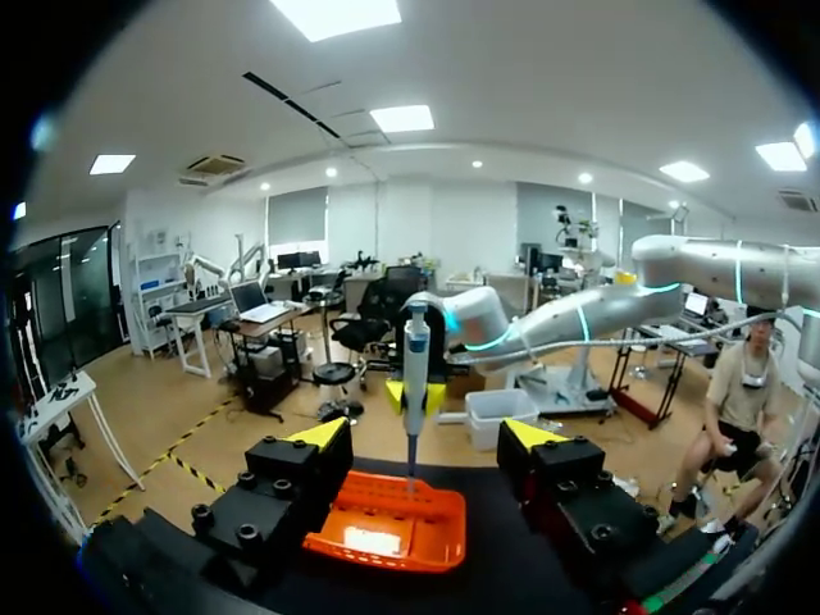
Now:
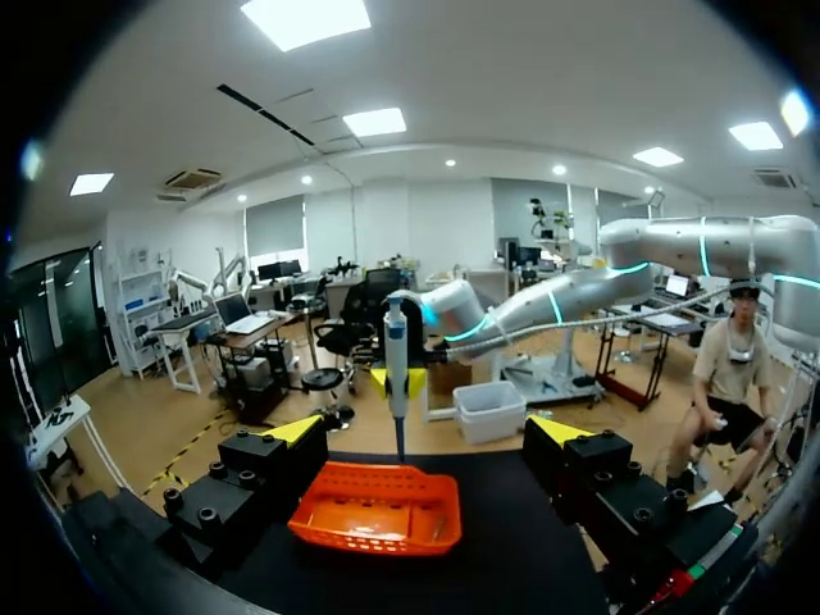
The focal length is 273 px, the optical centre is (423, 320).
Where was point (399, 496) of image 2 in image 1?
[402, 507]
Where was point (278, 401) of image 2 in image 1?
[288, 392]
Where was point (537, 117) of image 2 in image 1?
[566, 122]
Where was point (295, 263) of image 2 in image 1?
[315, 254]
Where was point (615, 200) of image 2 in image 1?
[639, 212]
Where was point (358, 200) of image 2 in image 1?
[382, 195]
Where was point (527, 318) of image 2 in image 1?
[553, 332]
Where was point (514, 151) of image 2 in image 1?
[541, 156]
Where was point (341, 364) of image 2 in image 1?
[354, 359]
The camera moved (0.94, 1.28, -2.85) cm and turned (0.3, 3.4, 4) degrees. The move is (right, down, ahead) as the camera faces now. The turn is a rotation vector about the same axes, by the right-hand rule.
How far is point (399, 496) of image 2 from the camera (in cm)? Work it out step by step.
Same point in image 1: (402, 507)
Lens distortion: too large to triangulate
Depth: about 44.0 cm
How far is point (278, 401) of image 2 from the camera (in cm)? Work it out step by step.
Same point in image 1: (288, 392)
Lens distortion: too large to triangulate
Depth: about 210.5 cm
